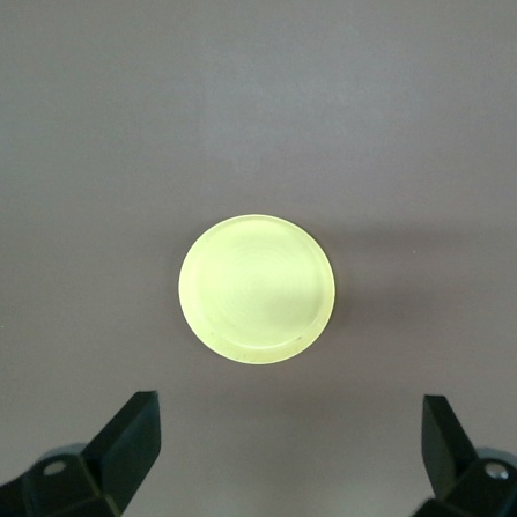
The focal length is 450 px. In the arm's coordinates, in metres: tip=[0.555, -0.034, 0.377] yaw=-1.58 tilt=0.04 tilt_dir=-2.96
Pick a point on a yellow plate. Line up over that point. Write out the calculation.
Yellow plate: pixel (255, 289)
Where the gripper would land: (309, 242)
Offset right in the image ≈ -0.068 m
Offset up in the image ≈ -0.060 m
Image right, in the arm's axes = (cos(yaw), sin(yaw)) = (cos(-1.58), sin(-1.58)) = (-0.009, -1.000)
Image up, in the arm's axes = (-sin(yaw), cos(yaw)) = (1.000, -0.009)
Move = offset right × image right + offset up × image up = -0.068 × (-0.009, -1.000) + (-0.060) × (1.000, -0.009) = (-0.059, 0.069) m
Target = tip + move = (0.555, -0.034) + (-0.059, 0.069) = (0.496, 0.035) m
Length of the move = √((-0.059)² + 0.069²) = 0.091 m
Lined up before moving (within 0.02 m)? 0.091 ≥ 0.02, so no
